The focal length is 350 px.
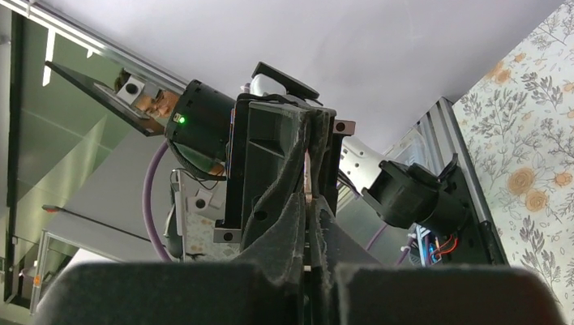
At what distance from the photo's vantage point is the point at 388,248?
64.4 centimetres

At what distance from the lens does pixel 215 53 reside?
2.424 ft

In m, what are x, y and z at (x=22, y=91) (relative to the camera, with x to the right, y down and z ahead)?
(-2.115, -0.574, 2.929)

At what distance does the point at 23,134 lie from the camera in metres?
3.269

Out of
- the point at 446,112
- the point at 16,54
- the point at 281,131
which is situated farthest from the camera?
the point at 16,54

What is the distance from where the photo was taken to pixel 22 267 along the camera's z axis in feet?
14.459

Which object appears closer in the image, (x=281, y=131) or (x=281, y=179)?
(x=281, y=179)

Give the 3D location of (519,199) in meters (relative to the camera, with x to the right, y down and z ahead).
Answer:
(0.301, 0.048, 0.432)

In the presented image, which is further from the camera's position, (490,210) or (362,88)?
(362,88)

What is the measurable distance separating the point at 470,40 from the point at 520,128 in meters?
0.233

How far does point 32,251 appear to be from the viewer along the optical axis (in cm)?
450.0

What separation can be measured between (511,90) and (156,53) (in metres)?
0.685

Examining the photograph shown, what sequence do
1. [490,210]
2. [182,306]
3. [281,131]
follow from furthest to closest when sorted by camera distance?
[490,210], [281,131], [182,306]

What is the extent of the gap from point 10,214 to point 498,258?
485.6cm

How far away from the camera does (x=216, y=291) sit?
0.033 metres

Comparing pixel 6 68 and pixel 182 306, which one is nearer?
pixel 182 306

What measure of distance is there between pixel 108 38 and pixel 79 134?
283.3cm

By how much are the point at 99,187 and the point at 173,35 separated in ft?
5.893

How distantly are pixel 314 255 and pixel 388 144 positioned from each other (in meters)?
0.776

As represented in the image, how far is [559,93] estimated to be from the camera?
17.67 inches

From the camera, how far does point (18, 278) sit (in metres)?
4.347

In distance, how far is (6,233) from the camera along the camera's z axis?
4248 mm

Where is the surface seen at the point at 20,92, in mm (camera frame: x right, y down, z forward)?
(-2121, -559, 2919)
